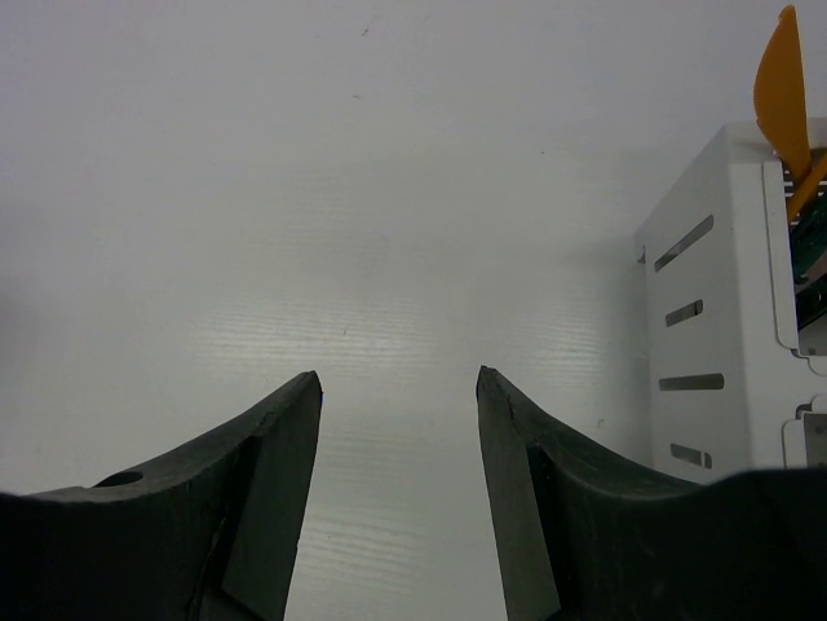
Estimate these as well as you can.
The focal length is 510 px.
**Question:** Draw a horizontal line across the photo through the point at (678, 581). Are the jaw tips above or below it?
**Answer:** Above.

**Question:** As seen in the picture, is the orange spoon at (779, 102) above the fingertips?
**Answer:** Yes.

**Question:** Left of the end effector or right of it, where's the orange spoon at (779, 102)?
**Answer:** Right.

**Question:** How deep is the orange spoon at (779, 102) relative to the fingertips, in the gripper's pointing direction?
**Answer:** 0.066m.

